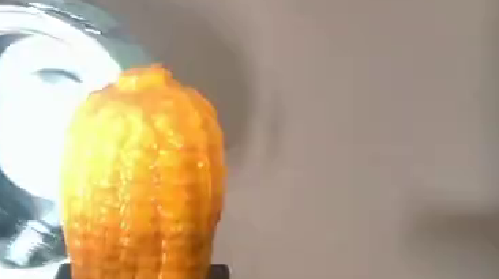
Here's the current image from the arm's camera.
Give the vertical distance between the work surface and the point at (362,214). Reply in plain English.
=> Its height is 0.0 cm.
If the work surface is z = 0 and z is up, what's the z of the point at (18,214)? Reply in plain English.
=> It's 7.7 cm up.
